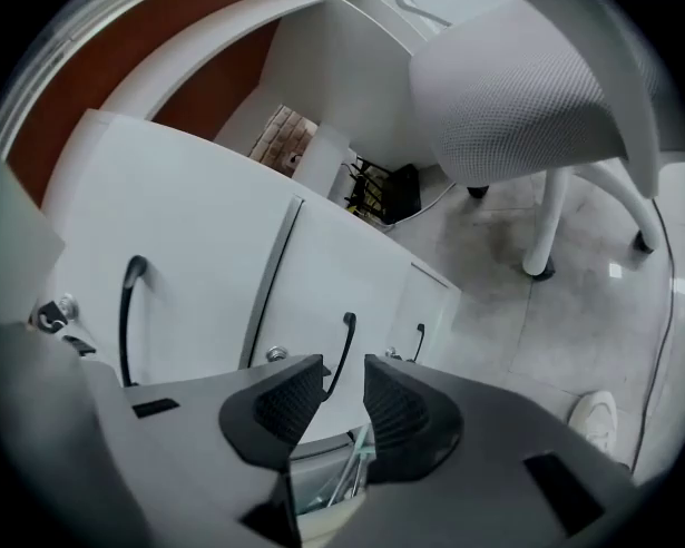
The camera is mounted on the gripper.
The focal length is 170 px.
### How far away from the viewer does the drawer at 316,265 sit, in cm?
15.9 centimetres.

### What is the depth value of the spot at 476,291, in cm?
35.8 centimetres.

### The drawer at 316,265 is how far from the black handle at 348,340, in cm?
8.7 centimetres.

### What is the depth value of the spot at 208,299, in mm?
99 millimetres.

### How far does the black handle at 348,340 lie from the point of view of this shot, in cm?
17.6 centimetres.

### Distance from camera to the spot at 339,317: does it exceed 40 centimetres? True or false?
False.

